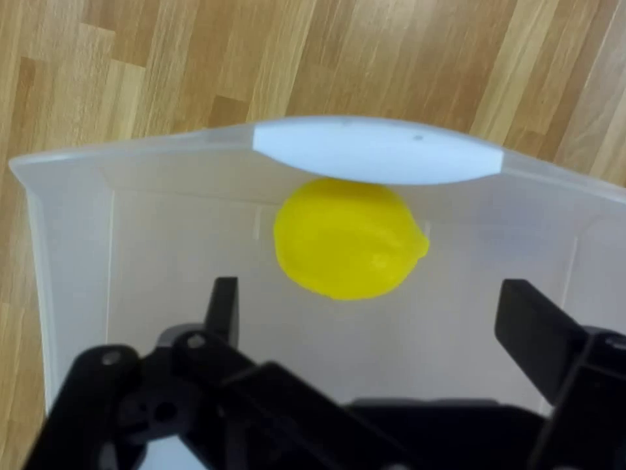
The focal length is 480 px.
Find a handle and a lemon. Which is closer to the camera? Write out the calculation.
Handle: at (377, 151), depth ~ 15.3 cm
Lemon: at (347, 241), depth ~ 20.0 cm
Compare the depths: 15.3 < 20.0
Answer: handle
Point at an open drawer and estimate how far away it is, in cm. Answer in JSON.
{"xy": [164, 274], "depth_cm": 23.9}
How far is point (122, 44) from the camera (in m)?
0.351
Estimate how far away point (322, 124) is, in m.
0.152
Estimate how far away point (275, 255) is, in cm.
23.4
